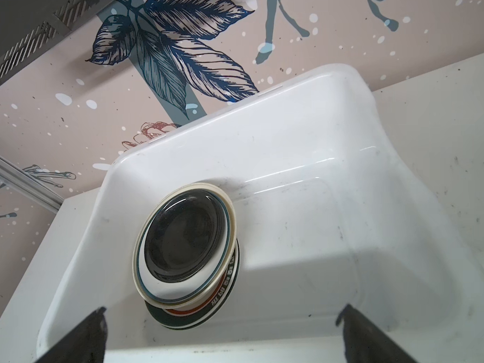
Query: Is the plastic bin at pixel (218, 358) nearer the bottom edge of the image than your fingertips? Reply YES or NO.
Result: YES
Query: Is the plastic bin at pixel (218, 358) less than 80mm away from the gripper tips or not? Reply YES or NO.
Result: NO
